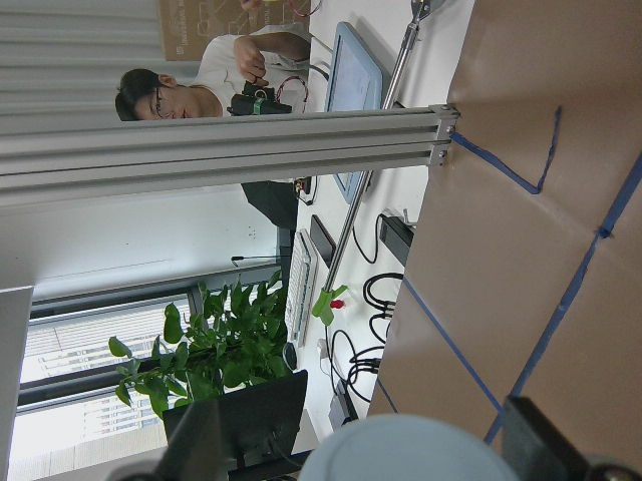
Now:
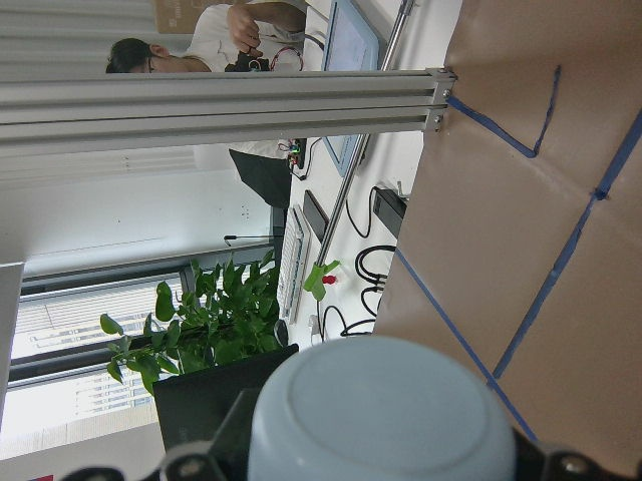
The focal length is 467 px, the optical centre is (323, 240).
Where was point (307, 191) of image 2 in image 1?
[314, 216]
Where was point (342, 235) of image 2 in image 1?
[349, 261]
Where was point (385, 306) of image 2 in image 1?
[394, 334]
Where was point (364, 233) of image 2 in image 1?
[371, 259]
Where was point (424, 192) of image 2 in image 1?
[431, 224]
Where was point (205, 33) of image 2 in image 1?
[212, 63]
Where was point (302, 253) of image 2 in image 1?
[309, 276]
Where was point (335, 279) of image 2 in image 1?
[343, 303]
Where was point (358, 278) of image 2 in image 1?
[366, 304]
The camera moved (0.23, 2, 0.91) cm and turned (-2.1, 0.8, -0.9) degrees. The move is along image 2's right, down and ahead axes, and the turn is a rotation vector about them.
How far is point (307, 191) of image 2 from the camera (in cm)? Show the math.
Same point in image 1: (314, 216)
Lens distortion: small
Corrected for the turn = (314, 216) rotated by (2.1, -0.8, 0.9) degrees = (308, 199)
Shift in y = 199 - 191 = 8 px, too small to triangulate
Depth by eye ≈ 123.7 cm
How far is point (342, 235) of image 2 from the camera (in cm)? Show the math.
Same point in image 1: (349, 261)
Lens distortion: small
Corrected for the turn = (349, 261) rotated by (2.1, -0.8, 0.9) degrees = (342, 244)
Shift in y = 244 - 235 = 9 px, too small to triangulate
Depth by eye ≈ 107.0 cm
